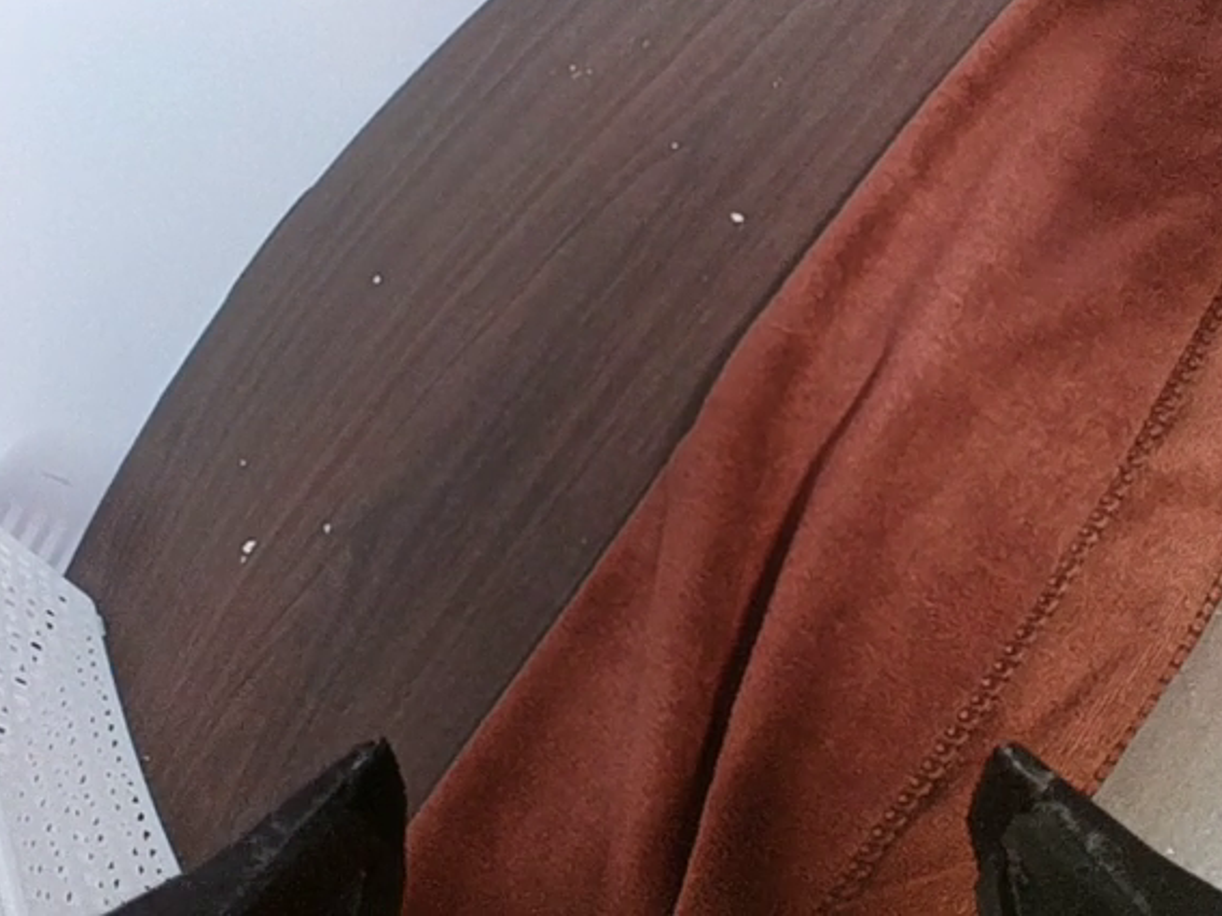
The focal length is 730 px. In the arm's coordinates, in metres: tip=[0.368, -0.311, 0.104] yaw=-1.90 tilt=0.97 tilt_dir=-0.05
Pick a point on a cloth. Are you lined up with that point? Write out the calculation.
Cloth: pixel (960, 501)
Spot straight below the gripper: (811, 787)
Error right in the image ≈ 0.042 m
Error up in the image ≈ 0.069 m
Image right, in the arm's axes = (cos(yaw), sin(yaw)) = (cos(-1.90), sin(-1.90)) = (-0.323, -0.946)
Image up, in the arm's axes = (-sin(yaw), cos(yaw)) = (0.946, -0.323)
Move = error right × image right + error up × image up = 0.042 × (-0.323, -0.946) + 0.069 × (0.946, -0.323) = (0.052, -0.062) m
New position = tip + move = (0.368, -0.311) + (0.052, -0.062) = (0.420, -0.373) m
Distance to move = √(0.052² + (-0.062)²) = 0.081 m
Lined up (within 0.02 m)? 0.081 ≥ 0.02, so no
